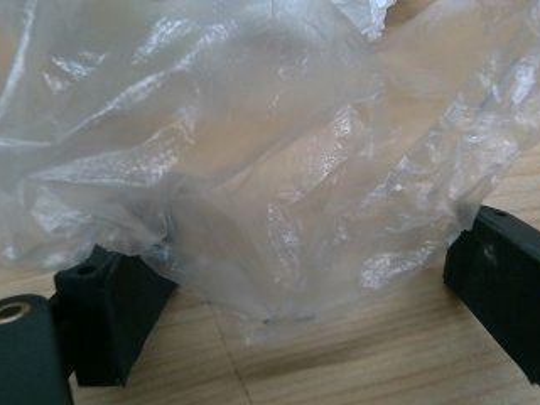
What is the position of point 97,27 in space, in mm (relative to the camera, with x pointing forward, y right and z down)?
(99, -47, -47)

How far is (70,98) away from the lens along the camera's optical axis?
0.091m

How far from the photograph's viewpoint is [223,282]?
79mm

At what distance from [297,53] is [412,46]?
0.038m

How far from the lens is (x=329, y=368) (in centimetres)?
9.3

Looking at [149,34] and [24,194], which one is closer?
[24,194]

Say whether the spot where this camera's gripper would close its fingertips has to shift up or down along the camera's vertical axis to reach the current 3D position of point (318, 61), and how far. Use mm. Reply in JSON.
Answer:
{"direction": "up", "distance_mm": 49}

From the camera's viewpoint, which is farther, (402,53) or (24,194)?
(402,53)

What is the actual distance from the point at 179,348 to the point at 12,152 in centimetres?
6.2

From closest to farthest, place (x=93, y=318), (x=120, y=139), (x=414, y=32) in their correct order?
(x=93, y=318) < (x=120, y=139) < (x=414, y=32)

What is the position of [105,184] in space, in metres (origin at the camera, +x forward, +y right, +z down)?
(0.077, -0.034, -0.004)

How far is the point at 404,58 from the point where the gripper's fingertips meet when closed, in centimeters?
6.2

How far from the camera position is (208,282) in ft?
0.261

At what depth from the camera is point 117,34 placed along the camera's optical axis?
0.326ft

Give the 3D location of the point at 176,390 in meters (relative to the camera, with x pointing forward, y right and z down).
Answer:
(0.092, -0.023, 0.047)

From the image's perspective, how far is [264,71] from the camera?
10.4cm

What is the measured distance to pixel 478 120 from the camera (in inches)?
3.26

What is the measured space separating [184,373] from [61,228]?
4.7 centimetres

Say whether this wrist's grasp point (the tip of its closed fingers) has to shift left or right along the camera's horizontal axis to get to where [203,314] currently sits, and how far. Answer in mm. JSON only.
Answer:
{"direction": "left", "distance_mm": 29}

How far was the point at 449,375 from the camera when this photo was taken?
0.302ft

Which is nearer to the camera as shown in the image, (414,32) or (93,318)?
(93,318)

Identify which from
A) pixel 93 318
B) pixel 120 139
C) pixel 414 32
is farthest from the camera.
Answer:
pixel 414 32

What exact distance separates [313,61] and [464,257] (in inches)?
2.62

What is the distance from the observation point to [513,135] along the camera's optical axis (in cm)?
8.4

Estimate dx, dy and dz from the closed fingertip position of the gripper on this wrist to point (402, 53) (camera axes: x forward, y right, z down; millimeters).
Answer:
(3, 31, -55)

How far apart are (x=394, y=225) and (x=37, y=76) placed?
0.094 metres

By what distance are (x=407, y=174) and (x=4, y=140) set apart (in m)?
0.092
